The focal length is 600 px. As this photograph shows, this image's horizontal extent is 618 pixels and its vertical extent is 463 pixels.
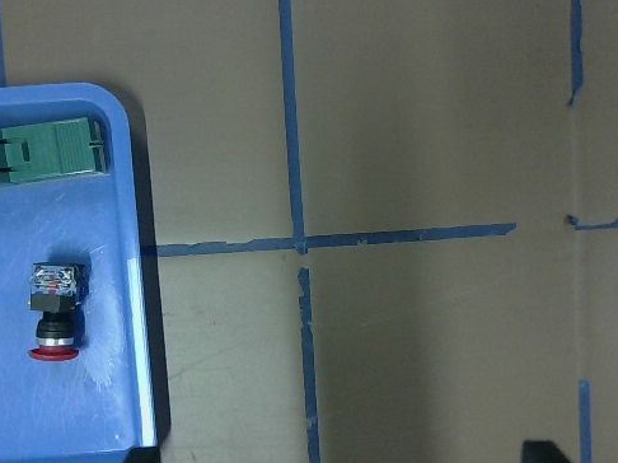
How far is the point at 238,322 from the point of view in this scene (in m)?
0.51

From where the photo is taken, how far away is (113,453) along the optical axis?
0.52m

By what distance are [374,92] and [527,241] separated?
0.601ft

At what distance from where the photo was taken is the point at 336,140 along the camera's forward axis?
1.652 ft

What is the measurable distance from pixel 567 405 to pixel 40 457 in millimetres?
470

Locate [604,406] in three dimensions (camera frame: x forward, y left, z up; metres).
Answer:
(0.531, -0.263, -0.156)

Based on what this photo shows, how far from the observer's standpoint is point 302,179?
0.51m

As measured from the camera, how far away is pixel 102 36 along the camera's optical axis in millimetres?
489

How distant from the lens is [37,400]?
1.684 ft

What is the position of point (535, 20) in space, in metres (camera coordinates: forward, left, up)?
(0.500, -0.189, 0.175)

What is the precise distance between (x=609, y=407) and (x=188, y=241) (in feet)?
1.31

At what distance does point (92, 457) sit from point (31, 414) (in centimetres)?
6.6

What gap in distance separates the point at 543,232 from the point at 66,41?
433 mm

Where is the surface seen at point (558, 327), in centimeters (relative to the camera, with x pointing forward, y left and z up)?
(52.4, -21.9, -8.4)

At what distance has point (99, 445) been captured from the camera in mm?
517

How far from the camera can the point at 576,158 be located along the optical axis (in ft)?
1.68

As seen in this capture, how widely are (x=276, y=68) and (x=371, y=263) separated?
0.18 metres

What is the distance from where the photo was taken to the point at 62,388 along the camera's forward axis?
51.3 centimetres
